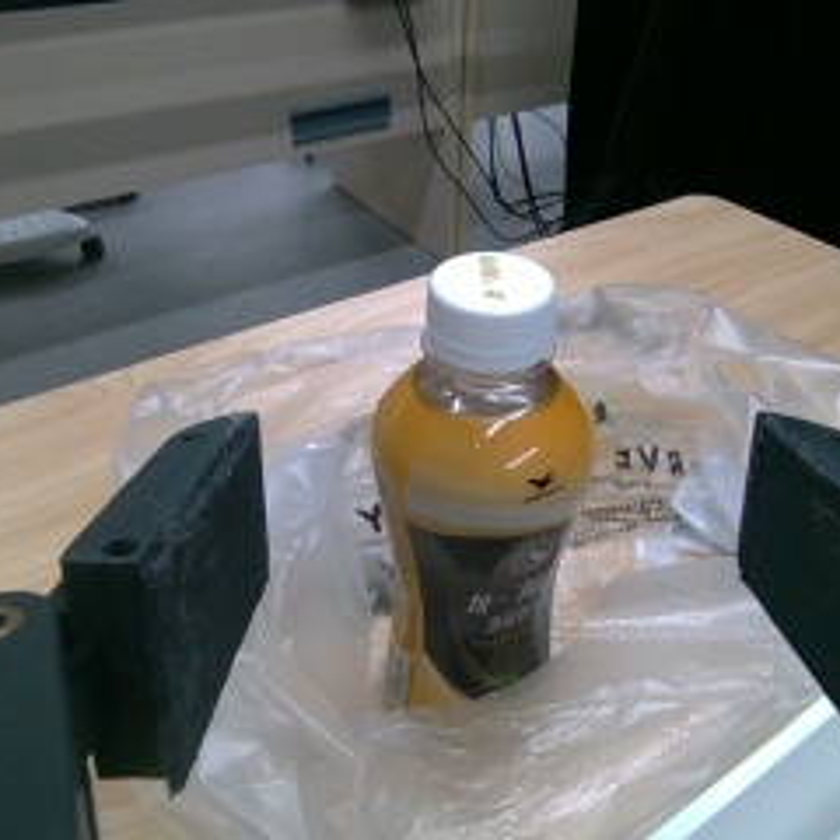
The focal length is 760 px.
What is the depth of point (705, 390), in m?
0.331
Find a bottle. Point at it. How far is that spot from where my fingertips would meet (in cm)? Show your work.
Where the fingertips would meet: pixel (488, 470), depth ≈ 11.4 cm
Bottle: pixel (481, 428), depth ≈ 17.9 cm
Ahead = object depth - fingertip depth = 17.9 - 11.4 = 6.5 cm
Right of the fingertips ≈ 0.4 cm
Down from the fingertips ≈ -0.6 cm
Total distance = √(ahead² + right² + down²) = √(6.5² + 0.4² + (-0.6)²) = 6.5 cm
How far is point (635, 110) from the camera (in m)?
1.366
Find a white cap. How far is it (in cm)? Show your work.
Pixel: (491, 292)
Edge pixels: (428, 313), (554, 313)
Span in pixels = 554 - 428 = 126 px
Real span ≈ 2.8 cm
Distance = focal length × real span / span in pixels = 760 × 2.8 / 126 = 16.9 cm
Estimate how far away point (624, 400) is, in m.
0.343
